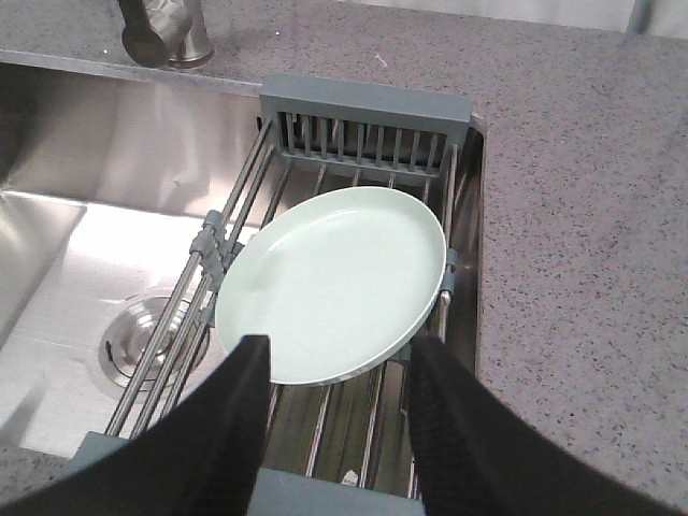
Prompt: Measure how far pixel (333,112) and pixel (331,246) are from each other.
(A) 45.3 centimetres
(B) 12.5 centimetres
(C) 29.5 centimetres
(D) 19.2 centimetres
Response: B

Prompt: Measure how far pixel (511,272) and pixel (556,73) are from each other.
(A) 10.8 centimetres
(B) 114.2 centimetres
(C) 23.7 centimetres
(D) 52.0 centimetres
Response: C

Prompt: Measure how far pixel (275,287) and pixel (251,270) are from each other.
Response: 2.6 centimetres

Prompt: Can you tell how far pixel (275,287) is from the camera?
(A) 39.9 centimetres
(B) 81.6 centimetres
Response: A

